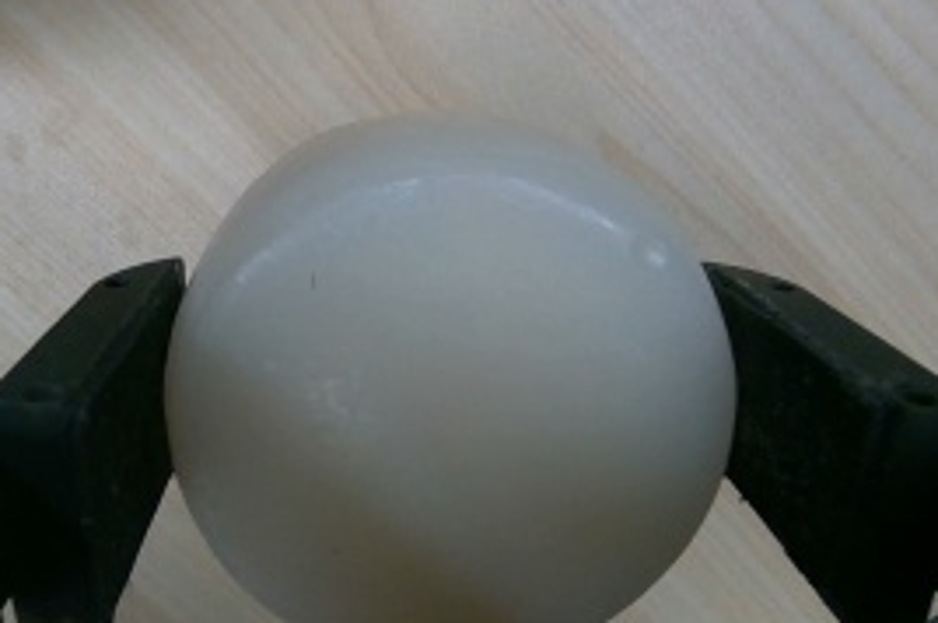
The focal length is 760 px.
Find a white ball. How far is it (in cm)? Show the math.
Position in the image: (453, 372)
Edge pixels: (169, 390), (733, 390)
Apparent size = 733 - 169 = 564 px
True size: about 6.0 cm
Distance from the camera = focal length * true size / apparent size = 760 * 6.0 / 564 = 8.1 cm
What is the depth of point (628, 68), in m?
0.159
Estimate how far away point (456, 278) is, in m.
0.075
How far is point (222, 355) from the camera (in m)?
0.079
